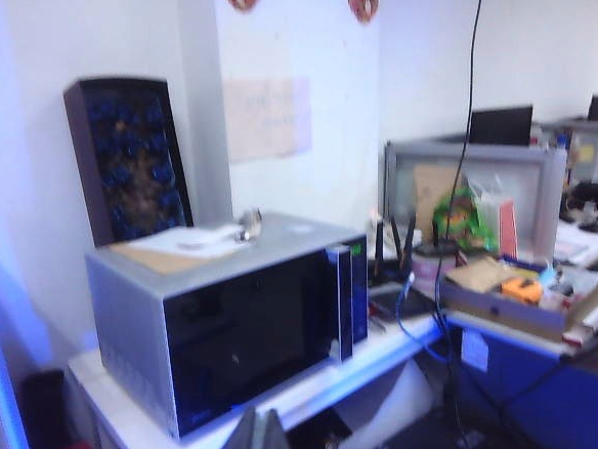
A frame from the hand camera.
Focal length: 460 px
Input: Does the camera see the point at (138, 418) from a shorter distance than the point at (318, 192)? True or false?
Output: true
Input: How far off is the microwave located at (238, 311) from the point at (223, 407)? A rough figure will do. Say it as you would aloud.
Output: seventeen centimetres
Input: I want to know how far the point at (97, 436) is from the camera. A rough figure will do. Say it as you would aloud.
Output: ninety-seven centimetres
Input: Tell me the distance between the camera and the microwave located at (238, 311). A rough figure will do. Say it as you would aloud.
Output: seventy-six centimetres
Input: Depth estimate for the point at (121, 187), please. A rough figure will do. Say it as you would aloud.
Output: one hundred twelve centimetres
Input: Quick sanity check: the point at (528, 359) more than 200 centimetres out from the camera? True or false?
Output: false
